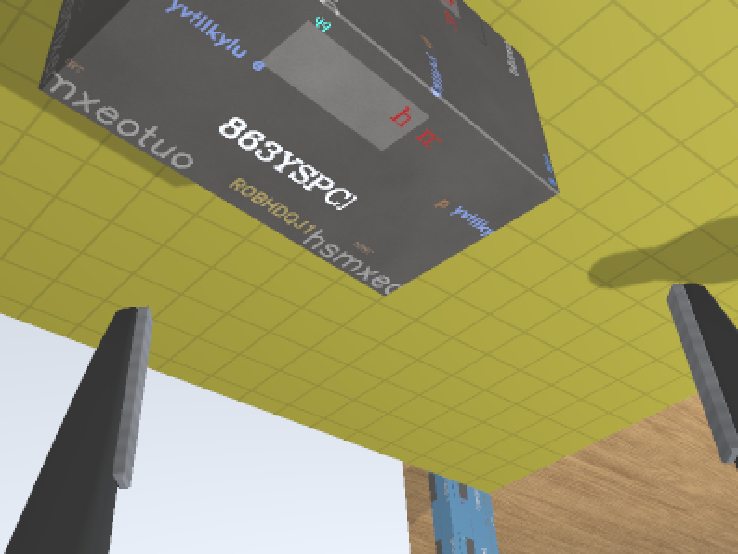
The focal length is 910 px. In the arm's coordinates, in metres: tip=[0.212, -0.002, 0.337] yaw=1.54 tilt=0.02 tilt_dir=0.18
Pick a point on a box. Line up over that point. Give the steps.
Box: pixel (296, 58)
Going straight down, the gripper lands: above the image
Offset right in the image ≈ -0.024 m
Offset up in the image ≈ -0.075 m
Image right, in the arm's axes = (cos(yaw), sin(yaw)) = (cos(1.54), sin(1.54)) = (0.031, 1.000)
Image up, in the arm's axes = (-sin(yaw), cos(yaw)) = (-1.000, 0.031)
Move = offset right × image right + offset up × image up = -0.024 × (0.031, 1.000) + (-0.075) × (-1.000, 0.031) = (0.074, -0.026) m
Goal = tip + move = (0.212, -0.002) + (0.074, -0.026) = (0.286, -0.028) m
Length of the move = √(0.074² + (-0.026)²) = 0.078 m
Lined up to begin with (within 0.02 m)? 0.078 ≥ 0.02, so no
